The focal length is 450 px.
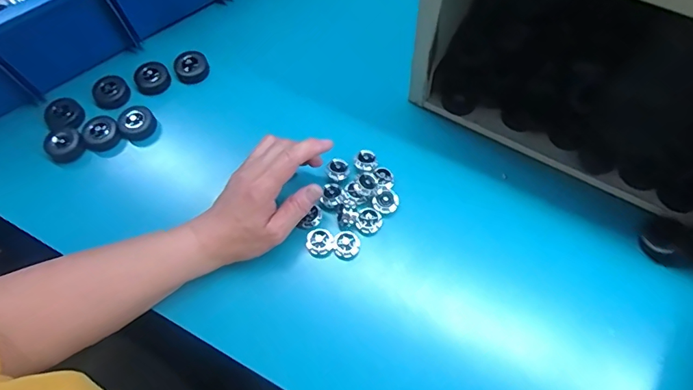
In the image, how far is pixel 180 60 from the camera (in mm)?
535

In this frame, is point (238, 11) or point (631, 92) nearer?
point (631, 92)

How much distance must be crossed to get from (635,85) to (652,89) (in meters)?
0.01

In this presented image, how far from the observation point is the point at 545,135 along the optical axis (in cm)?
46.4

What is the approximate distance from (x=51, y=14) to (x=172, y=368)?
453 millimetres

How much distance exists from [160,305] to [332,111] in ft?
1.00

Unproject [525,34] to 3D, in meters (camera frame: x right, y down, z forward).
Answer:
(0.173, -0.155, 0.434)

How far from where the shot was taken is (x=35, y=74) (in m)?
0.53

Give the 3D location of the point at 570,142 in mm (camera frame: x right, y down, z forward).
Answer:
(225, -53, 454)

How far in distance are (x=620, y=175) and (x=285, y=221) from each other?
326mm

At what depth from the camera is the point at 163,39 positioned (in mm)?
580

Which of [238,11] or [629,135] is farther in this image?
[238,11]

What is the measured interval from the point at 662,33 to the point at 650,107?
64 mm

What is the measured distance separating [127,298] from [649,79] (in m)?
0.50

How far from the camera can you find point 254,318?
0.46 metres

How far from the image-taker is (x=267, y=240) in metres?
0.41

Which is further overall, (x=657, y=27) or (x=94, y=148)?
(x=94, y=148)

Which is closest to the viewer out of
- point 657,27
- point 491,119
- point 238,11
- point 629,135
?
point 657,27

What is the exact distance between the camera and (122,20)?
1.738 ft

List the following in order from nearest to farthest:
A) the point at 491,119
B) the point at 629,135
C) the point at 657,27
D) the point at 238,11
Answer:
the point at 657,27
the point at 629,135
the point at 491,119
the point at 238,11

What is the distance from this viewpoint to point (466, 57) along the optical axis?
46.5cm

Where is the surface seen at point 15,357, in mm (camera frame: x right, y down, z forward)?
(-274, 135, 373)

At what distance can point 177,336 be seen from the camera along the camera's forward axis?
0.61 meters
